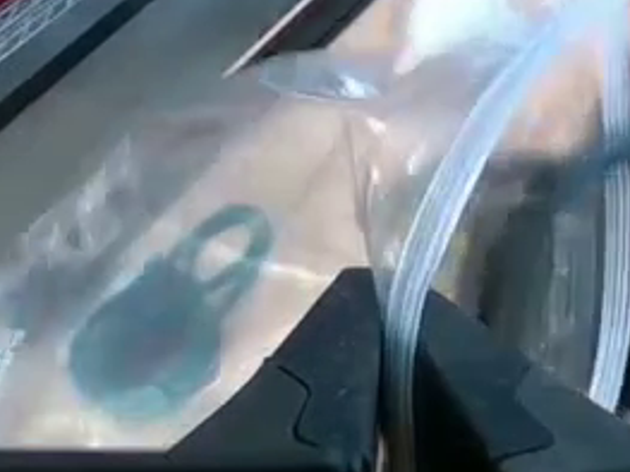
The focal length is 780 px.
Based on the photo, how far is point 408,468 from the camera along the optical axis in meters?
0.086

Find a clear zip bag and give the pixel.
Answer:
(247,262)

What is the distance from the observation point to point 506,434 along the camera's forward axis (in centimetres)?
6.3

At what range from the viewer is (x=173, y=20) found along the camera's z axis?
1745 millimetres

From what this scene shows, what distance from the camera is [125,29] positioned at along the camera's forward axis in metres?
1.754

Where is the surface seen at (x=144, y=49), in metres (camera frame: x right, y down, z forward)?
(-0.384, -0.421, 1.711)

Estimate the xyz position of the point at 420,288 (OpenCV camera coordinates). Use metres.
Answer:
(0.012, 0.006, 0.093)

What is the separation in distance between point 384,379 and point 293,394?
0.068 feet

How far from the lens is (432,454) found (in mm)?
76

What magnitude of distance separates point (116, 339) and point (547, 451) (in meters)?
0.328

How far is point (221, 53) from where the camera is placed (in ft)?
5.467

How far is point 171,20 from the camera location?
1.747 m

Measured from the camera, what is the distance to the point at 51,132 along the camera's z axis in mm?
1617

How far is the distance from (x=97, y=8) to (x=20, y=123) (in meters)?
0.304
